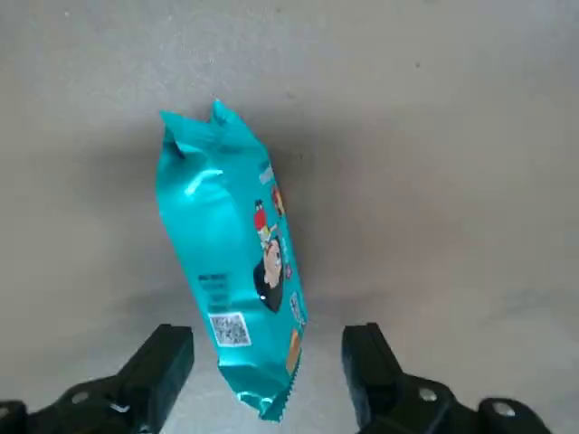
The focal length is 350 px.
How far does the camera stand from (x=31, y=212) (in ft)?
0.51

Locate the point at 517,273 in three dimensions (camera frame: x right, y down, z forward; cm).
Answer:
(13.6, 3.2, 20.9)

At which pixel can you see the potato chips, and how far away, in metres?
(231, 263), 0.126 metres

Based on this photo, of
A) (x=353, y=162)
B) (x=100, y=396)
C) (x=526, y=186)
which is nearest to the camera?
(x=100, y=396)

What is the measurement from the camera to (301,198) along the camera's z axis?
0.568 ft

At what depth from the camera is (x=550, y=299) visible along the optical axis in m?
0.22

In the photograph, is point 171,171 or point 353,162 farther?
point 353,162

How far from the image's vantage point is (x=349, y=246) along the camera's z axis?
185 mm

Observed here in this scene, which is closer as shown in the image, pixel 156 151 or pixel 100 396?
pixel 100 396

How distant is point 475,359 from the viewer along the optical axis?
0.22 meters

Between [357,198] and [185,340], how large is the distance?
0.344 ft

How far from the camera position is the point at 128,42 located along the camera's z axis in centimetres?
14.2

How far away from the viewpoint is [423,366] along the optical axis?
21.8 centimetres

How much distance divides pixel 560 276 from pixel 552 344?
5.1cm

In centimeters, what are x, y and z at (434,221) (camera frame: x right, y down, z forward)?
(7.7, 0.1, 18.9)

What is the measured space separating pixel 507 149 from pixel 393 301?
0.10 metres

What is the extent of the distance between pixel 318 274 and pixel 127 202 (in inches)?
3.97

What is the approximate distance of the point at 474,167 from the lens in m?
0.18
